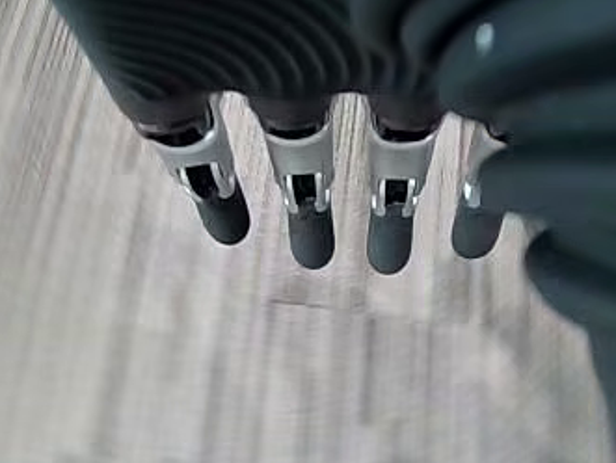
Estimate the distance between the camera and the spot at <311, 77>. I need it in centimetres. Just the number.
8.8
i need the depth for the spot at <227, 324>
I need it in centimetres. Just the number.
62.8
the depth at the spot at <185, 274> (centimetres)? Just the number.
65.4
